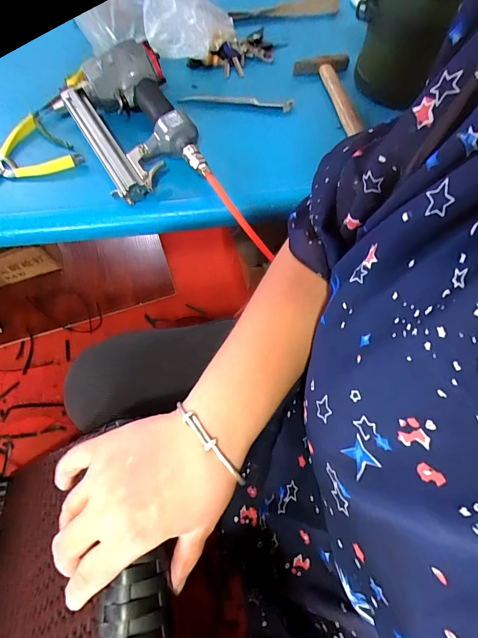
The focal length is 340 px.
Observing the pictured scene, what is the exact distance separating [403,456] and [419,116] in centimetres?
16.6

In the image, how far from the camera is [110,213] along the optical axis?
1.497 feet

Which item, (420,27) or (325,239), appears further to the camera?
(420,27)

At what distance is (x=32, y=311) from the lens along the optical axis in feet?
3.12

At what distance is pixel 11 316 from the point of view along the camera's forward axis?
955mm

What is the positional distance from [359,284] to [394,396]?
0.244ft

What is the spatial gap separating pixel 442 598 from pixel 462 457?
58mm

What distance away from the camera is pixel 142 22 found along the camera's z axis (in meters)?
0.55

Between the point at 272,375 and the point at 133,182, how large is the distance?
1.066 ft

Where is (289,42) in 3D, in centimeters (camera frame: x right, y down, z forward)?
(9.5, -51.4, 63.4)

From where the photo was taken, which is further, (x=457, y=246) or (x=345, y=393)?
(x=345, y=393)

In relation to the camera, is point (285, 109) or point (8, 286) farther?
point (8, 286)

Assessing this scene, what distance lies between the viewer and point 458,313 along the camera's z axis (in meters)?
0.14

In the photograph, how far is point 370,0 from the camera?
465 mm

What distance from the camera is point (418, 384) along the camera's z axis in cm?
15.6

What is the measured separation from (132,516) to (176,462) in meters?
0.04

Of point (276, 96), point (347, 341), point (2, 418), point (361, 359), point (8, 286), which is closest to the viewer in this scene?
point (361, 359)

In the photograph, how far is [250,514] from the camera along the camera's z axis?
324mm

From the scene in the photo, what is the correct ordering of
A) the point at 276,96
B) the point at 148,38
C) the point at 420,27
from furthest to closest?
the point at 276,96 > the point at 148,38 > the point at 420,27

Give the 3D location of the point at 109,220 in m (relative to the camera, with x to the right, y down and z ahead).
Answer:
(-0.174, -0.133, 0.459)

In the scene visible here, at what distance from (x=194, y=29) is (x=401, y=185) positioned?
20.98 inches

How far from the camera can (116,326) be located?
3.112 feet

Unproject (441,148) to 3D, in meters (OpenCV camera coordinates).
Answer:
(0.097, -0.081, 0.162)
